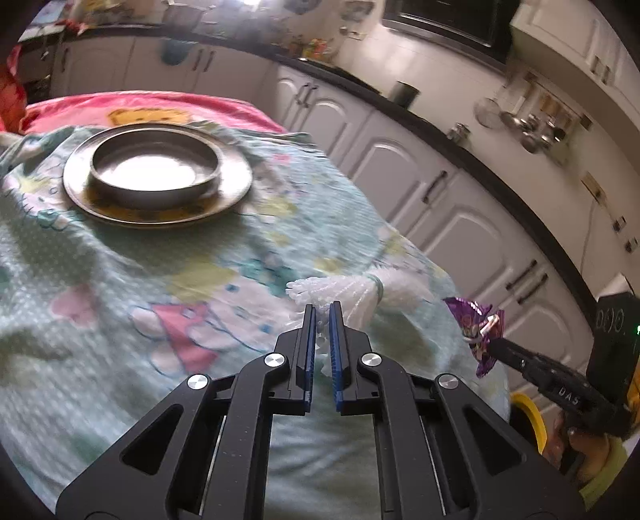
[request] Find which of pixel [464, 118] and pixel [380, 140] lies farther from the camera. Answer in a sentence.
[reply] Ranking pixel [464, 118] and pixel [380, 140] by depth, the farther comes out as pixel [464, 118].
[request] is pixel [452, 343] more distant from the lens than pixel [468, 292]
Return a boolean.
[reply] False
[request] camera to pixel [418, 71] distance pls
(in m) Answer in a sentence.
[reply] Relative to the camera, pixel [418, 71] sits at a depth of 1.080 m.
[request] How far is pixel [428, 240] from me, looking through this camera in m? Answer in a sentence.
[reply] From the viewpoint of this photo, pixel [428, 240] is 0.760 m away.
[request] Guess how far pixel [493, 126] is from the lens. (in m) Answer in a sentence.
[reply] From where the picture was taken, pixel [493, 126] is about 0.889 m away.
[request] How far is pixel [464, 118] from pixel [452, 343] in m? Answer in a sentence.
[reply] The distance of pixel [464, 118] from pixel [452, 343] is about 1.283 m.
